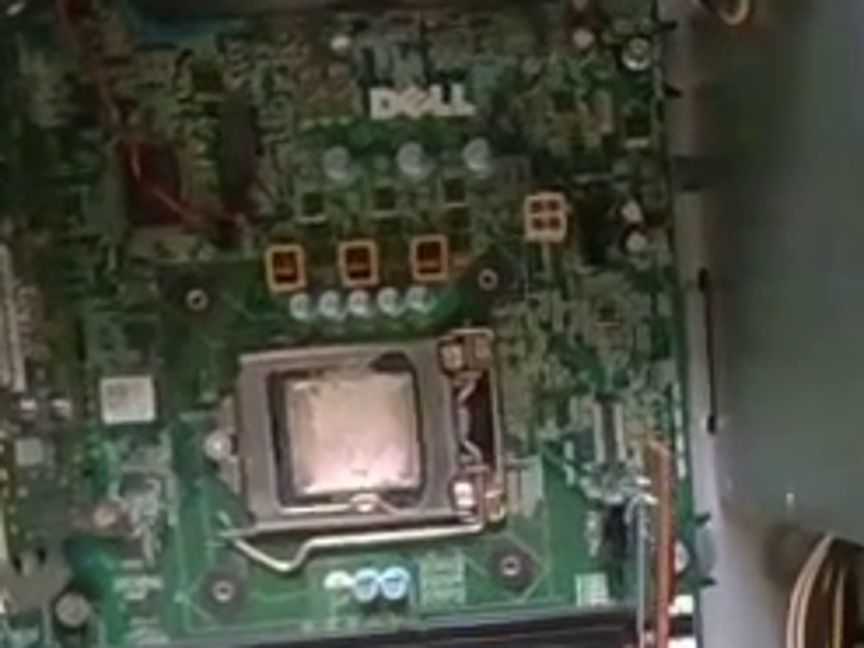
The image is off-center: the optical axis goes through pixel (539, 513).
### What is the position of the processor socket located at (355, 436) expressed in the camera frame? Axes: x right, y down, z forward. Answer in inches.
(-1.9, -0.8, 14.0)

